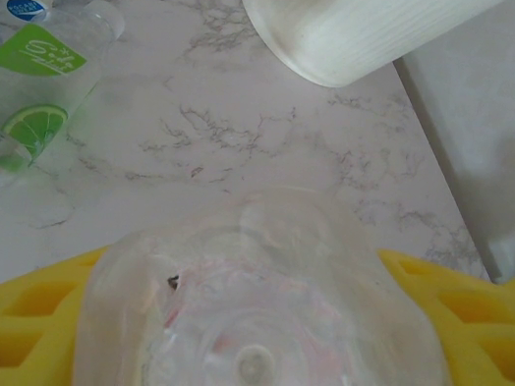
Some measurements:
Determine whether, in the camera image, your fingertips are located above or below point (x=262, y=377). The fingertips appear above point (x=262, y=377) in the camera image.
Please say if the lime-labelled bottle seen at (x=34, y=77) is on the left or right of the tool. Hmm, left.
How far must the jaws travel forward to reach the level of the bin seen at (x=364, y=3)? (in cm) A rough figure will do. It's 31 cm.
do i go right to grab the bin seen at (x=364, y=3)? Yes.
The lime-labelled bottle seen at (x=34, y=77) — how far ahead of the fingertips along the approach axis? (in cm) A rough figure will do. 15 cm forward.
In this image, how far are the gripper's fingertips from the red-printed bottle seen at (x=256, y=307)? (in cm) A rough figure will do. roughly 3 cm
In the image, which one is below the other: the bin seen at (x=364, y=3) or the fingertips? The fingertips appear below the bin seen at (x=364, y=3) in the image.
